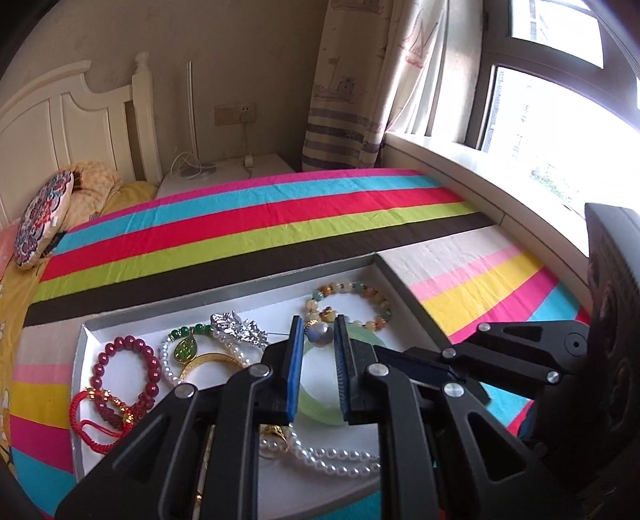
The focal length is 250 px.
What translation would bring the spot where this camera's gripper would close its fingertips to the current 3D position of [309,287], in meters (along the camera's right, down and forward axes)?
(-0.009, -0.014, 0.091)

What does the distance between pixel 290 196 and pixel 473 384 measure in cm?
35.6

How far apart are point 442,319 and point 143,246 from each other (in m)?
0.372

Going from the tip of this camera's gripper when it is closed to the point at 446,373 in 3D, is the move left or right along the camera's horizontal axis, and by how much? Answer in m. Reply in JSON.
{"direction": "right", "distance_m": 0.064}

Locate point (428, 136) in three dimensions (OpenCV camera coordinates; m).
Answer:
(0.367, -0.431, 0.699)

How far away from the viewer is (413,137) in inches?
24.71

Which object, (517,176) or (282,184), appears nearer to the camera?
(282,184)

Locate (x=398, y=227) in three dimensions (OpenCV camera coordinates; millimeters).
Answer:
(113, -52, 339)

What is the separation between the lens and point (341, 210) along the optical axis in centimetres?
36.3

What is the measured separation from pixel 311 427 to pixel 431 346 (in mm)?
111

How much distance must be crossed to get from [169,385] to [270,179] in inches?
15.28

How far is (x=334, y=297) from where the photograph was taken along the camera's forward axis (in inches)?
8.99

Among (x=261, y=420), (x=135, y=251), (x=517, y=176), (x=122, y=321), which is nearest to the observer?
(x=261, y=420)

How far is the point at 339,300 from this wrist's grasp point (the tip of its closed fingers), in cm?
9.8

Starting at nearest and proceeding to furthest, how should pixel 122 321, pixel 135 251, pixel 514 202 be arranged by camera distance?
1. pixel 122 321
2. pixel 135 251
3. pixel 514 202

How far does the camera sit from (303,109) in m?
0.957

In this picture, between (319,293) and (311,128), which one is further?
(311,128)

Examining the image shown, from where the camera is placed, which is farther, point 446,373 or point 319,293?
point 319,293

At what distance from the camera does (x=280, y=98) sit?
0.886 m

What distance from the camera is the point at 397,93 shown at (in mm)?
522

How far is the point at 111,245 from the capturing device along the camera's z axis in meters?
0.268

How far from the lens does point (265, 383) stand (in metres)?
0.077

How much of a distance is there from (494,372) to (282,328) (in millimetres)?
160

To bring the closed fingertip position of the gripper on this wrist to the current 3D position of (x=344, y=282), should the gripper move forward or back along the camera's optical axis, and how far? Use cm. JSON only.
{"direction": "forward", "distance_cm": 10.2}

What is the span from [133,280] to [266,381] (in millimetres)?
248

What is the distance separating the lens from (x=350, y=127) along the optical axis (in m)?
0.741

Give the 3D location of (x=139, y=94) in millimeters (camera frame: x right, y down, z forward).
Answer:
(-689, -649, 579)
